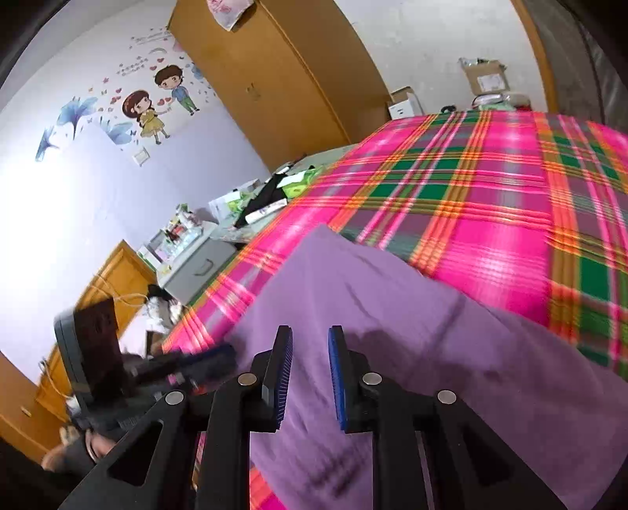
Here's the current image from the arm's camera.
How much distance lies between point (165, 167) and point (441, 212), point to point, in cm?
A string stretched from point (165, 167) to point (441, 212) would measure 155.4 centimeters.
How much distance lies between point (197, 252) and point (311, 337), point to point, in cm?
A string stretched from point (197, 252) to point (311, 337) would measure 99.9 centimeters.
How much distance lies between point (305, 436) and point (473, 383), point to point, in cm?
A string stretched from point (305, 436) to point (473, 383) would measure 10.1 centimeters.
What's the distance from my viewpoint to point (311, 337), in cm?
The distance from the camera to point (311, 337) is 17.2 centimeters.
